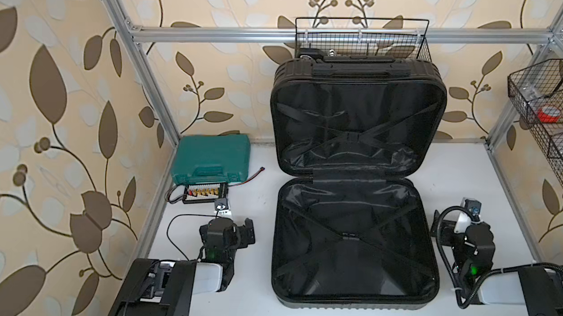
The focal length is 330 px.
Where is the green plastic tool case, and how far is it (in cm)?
(198, 159), 113.3 cm
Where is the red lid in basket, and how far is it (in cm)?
(550, 114), 82.7 cm
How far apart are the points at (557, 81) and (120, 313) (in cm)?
110.1
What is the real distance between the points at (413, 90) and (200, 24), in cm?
62.2
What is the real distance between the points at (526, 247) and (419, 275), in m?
0.35
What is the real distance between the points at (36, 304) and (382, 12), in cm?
104.6
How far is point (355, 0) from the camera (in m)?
0.88
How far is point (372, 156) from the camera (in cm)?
104.5
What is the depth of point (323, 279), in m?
0.90
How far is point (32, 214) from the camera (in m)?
0.65
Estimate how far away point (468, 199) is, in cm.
81.6
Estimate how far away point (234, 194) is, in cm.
108.3
